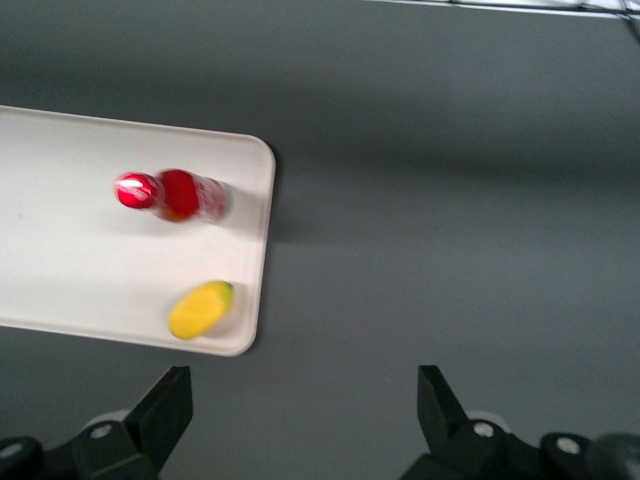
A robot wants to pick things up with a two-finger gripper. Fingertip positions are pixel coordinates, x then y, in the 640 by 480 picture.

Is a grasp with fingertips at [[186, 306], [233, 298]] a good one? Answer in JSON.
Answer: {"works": false, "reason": "too_narrow"}

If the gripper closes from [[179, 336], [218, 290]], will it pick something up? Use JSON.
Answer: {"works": false, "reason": "finger_hits_object"}

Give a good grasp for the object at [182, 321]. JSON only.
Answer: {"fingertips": [[187, 286], [224, 326]]}

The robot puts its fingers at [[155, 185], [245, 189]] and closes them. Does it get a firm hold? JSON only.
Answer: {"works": false, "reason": "finger_hits_object"}

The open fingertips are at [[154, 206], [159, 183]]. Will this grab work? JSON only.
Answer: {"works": false, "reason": "too_narrow"}

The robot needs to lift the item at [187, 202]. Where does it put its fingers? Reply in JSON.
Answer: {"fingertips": [[151, 223], [163, 166]]}

